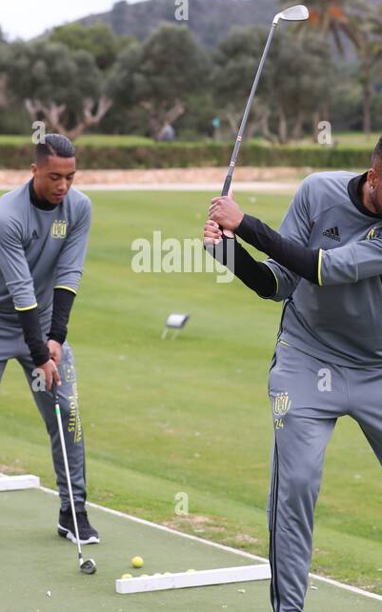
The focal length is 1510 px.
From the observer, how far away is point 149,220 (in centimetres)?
3255

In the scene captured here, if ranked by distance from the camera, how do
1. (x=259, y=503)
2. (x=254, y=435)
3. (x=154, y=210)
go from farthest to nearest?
(x=154, y=210) → (x=254, y=435) → (x=259, y=503)

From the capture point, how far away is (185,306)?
2186 centimetres

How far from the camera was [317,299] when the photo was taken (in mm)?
6335

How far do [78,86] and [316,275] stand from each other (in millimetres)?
74283

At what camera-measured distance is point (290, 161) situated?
6341 centimetres

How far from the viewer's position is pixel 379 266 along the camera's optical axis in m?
6.11

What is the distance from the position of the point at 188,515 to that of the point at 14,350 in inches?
76.7

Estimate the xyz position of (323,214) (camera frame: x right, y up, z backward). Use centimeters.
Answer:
(56, 38, -633)

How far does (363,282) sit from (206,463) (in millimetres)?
6191

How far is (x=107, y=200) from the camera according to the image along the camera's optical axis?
123ft

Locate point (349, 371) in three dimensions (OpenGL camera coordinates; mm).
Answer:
(670, -278, -6387)

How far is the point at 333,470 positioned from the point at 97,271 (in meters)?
12.9

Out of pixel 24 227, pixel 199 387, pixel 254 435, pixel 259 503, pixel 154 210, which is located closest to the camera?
pixel 24 227

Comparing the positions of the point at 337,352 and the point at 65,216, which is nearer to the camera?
the point at 337,352

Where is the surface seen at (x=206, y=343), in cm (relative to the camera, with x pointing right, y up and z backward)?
(19, -47, -1900)

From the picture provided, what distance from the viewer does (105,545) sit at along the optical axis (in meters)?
8.48

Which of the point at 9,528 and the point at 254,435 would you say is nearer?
the point at 9,528

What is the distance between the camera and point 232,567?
310 inches

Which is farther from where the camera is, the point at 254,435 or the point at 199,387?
the point at 199,387

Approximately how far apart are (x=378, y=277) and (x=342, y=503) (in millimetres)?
5108

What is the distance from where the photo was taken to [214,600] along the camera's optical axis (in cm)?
744

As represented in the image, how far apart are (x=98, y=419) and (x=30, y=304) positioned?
6.46m
